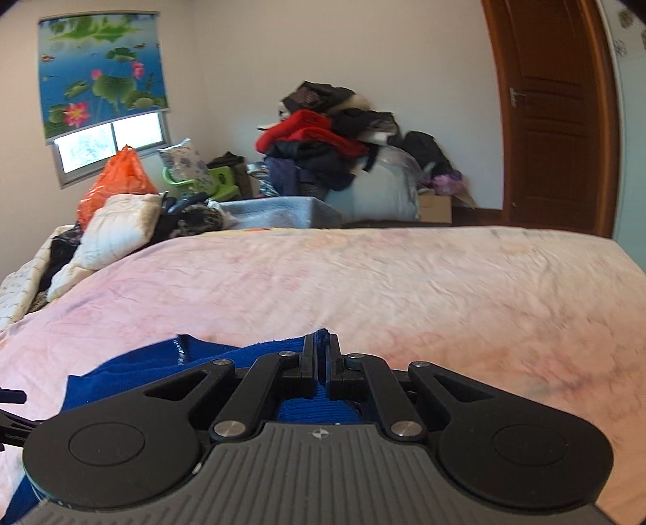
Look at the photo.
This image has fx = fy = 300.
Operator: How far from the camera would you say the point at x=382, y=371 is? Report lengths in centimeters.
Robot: About 8.4 centimeters
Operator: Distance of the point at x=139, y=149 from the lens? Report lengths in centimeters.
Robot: About 213.9 centimeters
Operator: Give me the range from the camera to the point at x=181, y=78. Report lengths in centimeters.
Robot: About 231.1 centimeters
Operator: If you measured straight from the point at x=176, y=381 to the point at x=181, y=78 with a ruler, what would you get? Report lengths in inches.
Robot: About 127.7 inches
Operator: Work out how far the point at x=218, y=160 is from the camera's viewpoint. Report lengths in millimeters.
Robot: About 2697 millimeters
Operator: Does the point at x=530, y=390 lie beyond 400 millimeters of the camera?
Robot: No
